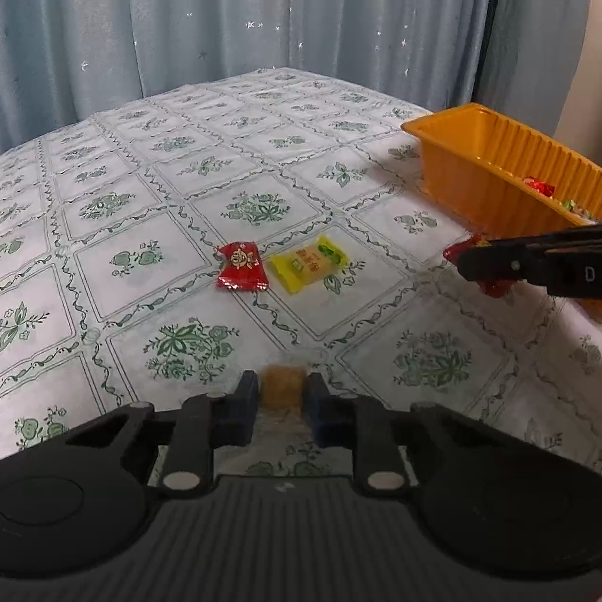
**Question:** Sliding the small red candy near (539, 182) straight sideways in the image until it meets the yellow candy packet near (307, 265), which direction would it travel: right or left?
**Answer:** left

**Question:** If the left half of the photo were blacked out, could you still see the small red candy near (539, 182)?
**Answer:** yes

